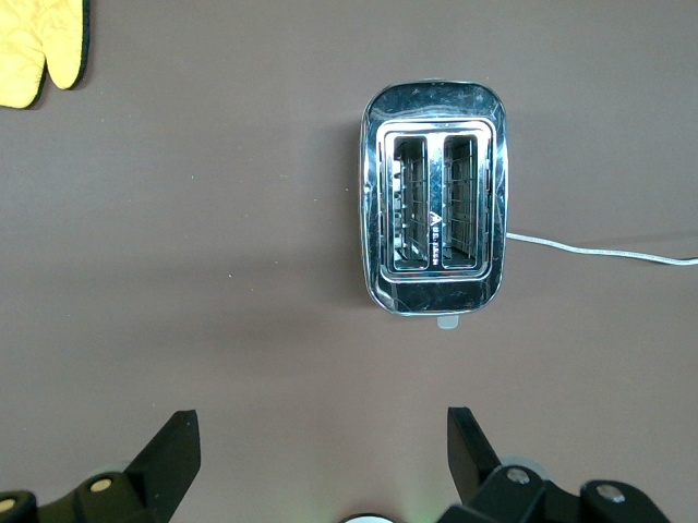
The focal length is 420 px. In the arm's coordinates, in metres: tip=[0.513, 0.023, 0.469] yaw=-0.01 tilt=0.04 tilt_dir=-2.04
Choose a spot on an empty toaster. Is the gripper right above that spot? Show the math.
Empty toaster: pixel (436, 229)
Going straight down, the gripper lands at: (346, 255)
Gap right in the image ≈ 0.101 m
Gap up in the image ≈ 0.050 m
Image right, in the arm's axes = (cos(yaw), sin(yaw)) = (cos(-0.01), sin(-0.01)) = (1.000, -0.010)
Image up, in the arm's axes = (-sin(yaw), cos(yaw)) = (0.010, 1.000)
Move = gap right × image right + gap up × image up = 0.101 × (1.000, -0.010) + 0.050 × (0.010, 1.000) = (0.102, 0.049) m
Goal = tip + move = (0.513, 0.023) + (0.102, 0.049) = (0.615, 0.072) m
Length of the move = √(0.102² + 0.049²) = 0.113 m
Lined up (within 0.02 m)? 0.113 ≥ 0.02, so no
